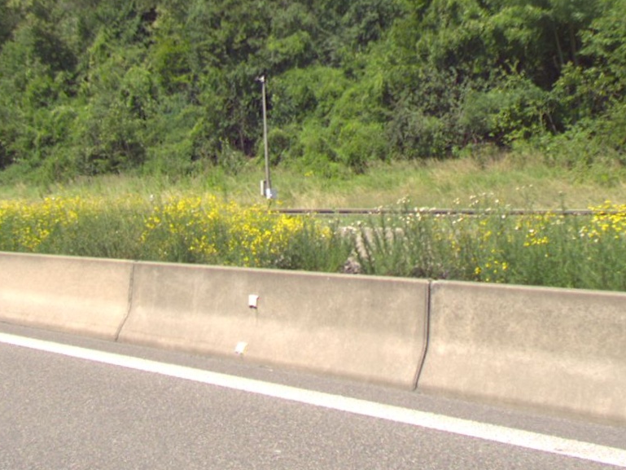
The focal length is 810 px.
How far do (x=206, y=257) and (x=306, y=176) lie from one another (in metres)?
29.8

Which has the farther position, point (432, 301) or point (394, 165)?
point (394, 165)

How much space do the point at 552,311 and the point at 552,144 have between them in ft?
93.7

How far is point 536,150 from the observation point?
3306cm

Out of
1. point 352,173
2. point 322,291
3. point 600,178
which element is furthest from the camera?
point 352,173

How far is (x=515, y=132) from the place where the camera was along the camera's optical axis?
118 feet

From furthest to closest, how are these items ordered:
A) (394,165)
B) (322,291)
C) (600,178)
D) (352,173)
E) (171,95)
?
(171,95) > (352,173) > (394,165) > (600,178) > (322,291)

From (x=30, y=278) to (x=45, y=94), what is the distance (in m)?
54.8

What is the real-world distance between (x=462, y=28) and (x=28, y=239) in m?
29.2

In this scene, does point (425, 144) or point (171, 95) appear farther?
point (171, 95)

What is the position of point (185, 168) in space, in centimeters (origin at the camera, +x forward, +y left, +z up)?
(4689, 750, 380)

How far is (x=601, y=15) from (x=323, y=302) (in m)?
31.4

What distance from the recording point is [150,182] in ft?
145

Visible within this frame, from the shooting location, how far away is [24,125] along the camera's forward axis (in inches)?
2350

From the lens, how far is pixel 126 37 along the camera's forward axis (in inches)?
2474

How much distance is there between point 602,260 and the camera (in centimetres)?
653

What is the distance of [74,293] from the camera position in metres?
8.99

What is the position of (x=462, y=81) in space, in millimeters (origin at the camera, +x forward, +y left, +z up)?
(37269, -6772, 6779)

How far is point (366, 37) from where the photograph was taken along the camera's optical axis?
4531 cm

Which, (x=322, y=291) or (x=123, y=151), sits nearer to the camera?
(x=322, y=291)

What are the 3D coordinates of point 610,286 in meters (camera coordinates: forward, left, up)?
(6.27, -2.20, -0.36)

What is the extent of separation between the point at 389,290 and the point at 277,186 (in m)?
31.6

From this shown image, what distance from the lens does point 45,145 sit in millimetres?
58011
